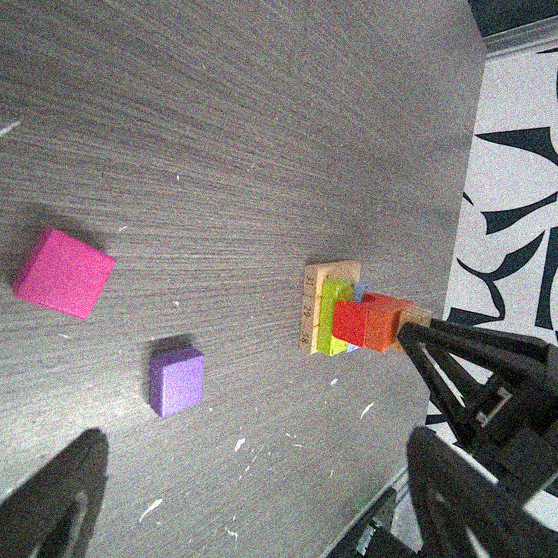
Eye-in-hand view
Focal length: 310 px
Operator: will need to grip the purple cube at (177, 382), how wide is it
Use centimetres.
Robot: 3.2 centimeters
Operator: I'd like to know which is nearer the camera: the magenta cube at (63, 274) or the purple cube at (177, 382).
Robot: The magenta cube
